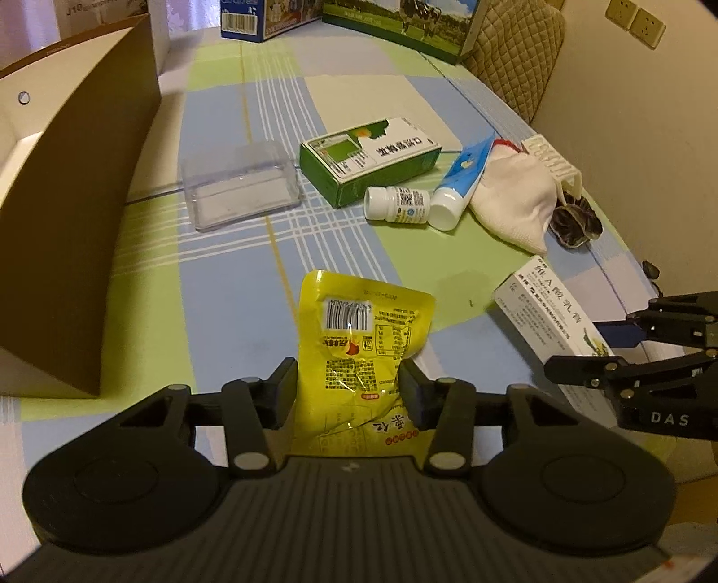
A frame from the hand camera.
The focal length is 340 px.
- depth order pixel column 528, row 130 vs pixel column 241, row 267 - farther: Pixel column 528, row 130.
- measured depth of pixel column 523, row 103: 772 mm.
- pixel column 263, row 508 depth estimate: 47 mm.
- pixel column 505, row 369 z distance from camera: 206 mm.
